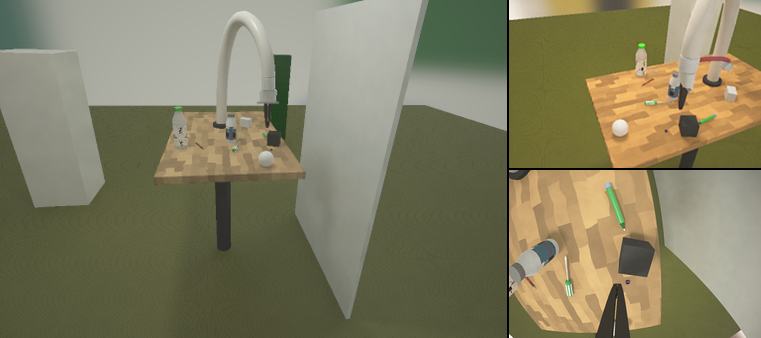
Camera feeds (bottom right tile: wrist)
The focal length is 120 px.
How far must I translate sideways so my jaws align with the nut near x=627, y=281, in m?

right 0.019 meters

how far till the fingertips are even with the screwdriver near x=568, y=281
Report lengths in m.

about 0.067 meters

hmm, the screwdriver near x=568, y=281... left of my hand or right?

left

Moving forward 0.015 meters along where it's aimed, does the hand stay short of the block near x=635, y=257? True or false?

true

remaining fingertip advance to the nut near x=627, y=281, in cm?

about 7.9 centimeters

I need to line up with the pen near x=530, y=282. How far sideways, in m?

left 0.270 meters

